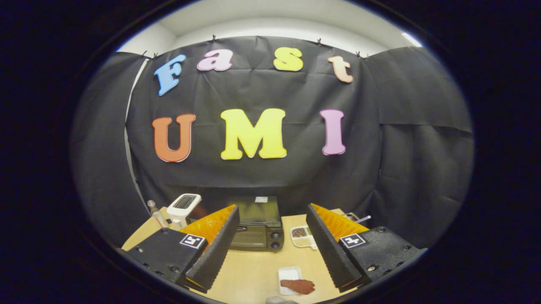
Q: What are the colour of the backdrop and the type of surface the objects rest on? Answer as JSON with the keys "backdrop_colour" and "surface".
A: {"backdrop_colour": "black", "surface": "light wooden table"}
Q: Are the camera and pixel (330,131) more than 300mm apart?
A: yes
Q: Give me the direct distance from pixel (330,131) to the spot located at (182,208). Use millimeters. Roughly is fine. Digits only.
A: 853
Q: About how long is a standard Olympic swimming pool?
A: A standard Olympic swimming pool is 50 metres long.
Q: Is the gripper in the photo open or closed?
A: The gripper is open, with a wide gap between its two fingers.
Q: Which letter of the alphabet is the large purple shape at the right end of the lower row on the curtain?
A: The letter I
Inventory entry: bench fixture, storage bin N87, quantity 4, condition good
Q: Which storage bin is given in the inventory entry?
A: N87
Q: Which is nearest the camera out of pixel (378,200) and pixel (209,79)?
A: pixel (209,79)
Q: If I'm looking through this camera, how far away is the spot located at (182,208)? Use millimeters. Roughly is fine. Digits only.
A: 429
